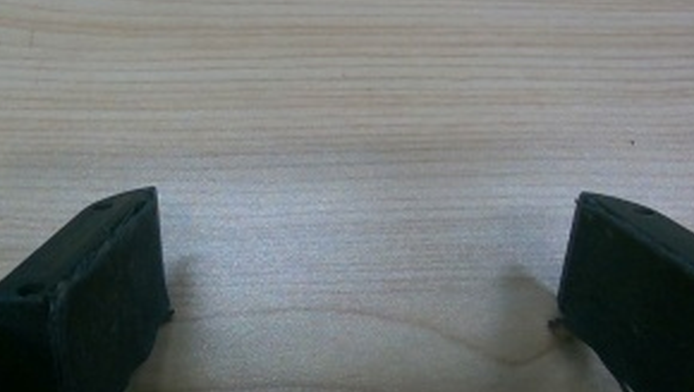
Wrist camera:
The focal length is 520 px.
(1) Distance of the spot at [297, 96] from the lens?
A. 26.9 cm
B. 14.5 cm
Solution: B.
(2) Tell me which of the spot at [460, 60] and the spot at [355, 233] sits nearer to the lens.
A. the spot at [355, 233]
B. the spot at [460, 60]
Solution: A.
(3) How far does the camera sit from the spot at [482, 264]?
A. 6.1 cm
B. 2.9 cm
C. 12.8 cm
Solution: C.
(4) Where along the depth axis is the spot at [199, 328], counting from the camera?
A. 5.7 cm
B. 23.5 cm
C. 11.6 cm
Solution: C.
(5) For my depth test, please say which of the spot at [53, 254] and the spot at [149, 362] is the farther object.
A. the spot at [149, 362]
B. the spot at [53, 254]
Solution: A.
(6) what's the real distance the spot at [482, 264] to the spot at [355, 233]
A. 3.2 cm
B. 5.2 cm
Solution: A.
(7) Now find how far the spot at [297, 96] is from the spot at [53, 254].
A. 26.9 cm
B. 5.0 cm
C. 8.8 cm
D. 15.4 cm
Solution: C.
